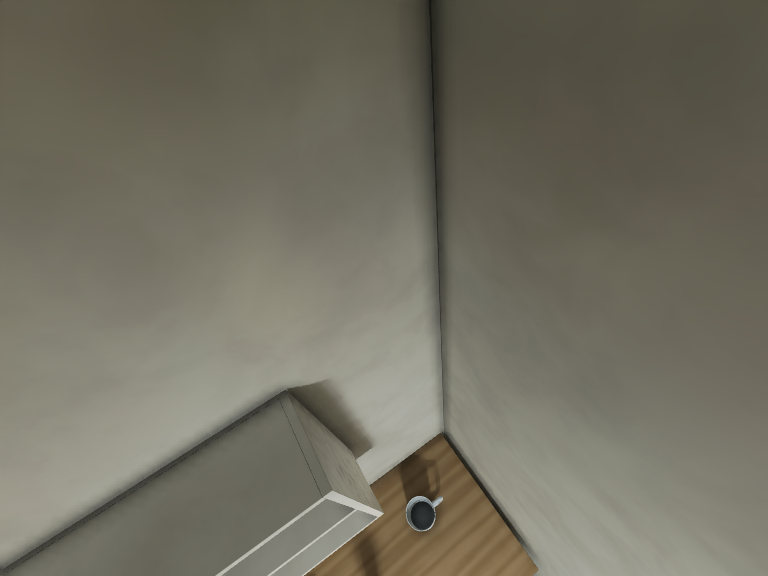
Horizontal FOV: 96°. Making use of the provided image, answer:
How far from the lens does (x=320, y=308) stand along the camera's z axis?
50.6 cm

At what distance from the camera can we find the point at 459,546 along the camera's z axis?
4.103 ft

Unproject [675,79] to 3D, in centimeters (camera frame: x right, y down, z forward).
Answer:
(15.8, -11.3, 18.9)

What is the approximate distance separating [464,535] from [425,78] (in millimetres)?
1462

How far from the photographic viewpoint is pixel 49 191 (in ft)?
0.825

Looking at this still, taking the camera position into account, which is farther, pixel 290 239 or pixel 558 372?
pixel 558 372

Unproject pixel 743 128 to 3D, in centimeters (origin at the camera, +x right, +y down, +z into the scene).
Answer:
(18.2, -8.1, 17.6)

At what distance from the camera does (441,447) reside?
1449mm

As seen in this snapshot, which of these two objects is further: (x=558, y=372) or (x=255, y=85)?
(x=558, y=372)

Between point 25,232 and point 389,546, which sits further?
point 389,546

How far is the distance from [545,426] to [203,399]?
53.4 centimetres

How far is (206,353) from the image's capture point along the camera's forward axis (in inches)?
17.35

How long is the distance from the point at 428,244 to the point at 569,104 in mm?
313

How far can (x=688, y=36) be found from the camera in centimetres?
17.5

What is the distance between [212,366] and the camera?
0.462 meters

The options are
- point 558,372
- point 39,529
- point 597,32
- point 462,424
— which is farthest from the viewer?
point 462,424

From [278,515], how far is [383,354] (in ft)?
1.069

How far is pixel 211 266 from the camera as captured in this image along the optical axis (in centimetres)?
36.3

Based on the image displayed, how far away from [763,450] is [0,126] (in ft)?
1.867

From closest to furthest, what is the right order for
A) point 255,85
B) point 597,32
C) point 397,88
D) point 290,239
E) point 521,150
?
1. point 597,32
2. point 255,85
3. point 521,150
4. point 397,88
5. point 290,239

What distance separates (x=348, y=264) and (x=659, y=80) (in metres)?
0.357

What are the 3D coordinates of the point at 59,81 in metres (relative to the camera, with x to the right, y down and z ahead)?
(-0.204, -0.130, 0.219)

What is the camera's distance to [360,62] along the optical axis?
31.1 cm
